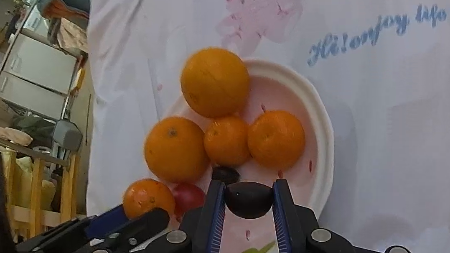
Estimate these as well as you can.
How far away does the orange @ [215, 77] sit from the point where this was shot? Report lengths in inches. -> 7.9 inches
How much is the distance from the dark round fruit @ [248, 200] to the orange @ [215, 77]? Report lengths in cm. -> 11.4 centimetres
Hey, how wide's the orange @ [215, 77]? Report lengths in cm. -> 5.9 centimetres
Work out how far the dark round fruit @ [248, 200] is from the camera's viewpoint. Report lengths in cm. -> 11.5 centimetres
